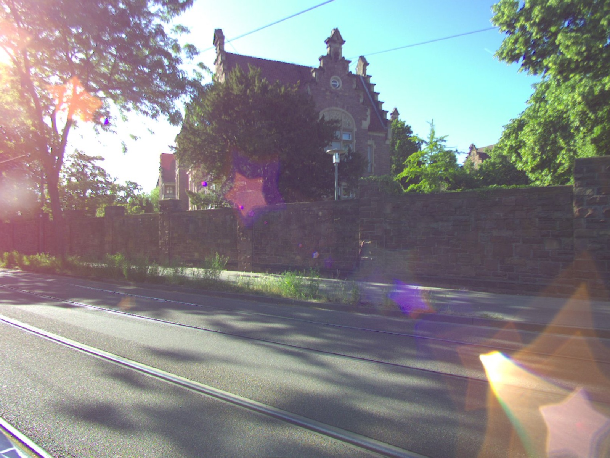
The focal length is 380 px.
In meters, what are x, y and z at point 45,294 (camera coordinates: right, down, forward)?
(-7.03, 1.71, 9.82)

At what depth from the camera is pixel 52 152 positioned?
14041 millimetres

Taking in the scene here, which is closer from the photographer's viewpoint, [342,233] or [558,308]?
[558,308]

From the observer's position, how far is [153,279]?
10.8 metres

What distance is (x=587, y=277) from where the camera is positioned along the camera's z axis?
7980 millimetres

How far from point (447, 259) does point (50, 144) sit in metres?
14.8

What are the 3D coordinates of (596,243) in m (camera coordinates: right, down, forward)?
(5.71, 0.27, 7.93)

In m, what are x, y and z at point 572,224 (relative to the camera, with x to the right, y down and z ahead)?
(5.43, -0.09, 8.17)

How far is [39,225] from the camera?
2391 centimetres

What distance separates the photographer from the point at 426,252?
9.82m

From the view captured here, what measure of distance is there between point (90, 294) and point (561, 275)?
11192 mm

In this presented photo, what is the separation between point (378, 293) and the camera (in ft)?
28.9

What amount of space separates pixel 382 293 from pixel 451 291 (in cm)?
162

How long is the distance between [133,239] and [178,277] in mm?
8468

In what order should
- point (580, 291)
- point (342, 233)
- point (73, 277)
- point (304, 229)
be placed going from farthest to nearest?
point (73, 277)
point (304, 229)
point (342, 233)
point (580, 291)

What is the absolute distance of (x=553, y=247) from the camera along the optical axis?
330 inches

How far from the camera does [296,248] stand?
12131 millimetres

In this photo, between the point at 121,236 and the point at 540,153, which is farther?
the point at 121,236

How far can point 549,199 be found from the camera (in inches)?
331

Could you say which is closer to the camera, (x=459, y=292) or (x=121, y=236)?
(x=459, y=292)

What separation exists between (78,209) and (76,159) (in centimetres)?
2162

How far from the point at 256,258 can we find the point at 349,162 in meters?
8.82

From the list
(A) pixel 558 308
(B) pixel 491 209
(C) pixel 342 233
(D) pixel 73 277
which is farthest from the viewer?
(D) pixel 73 277
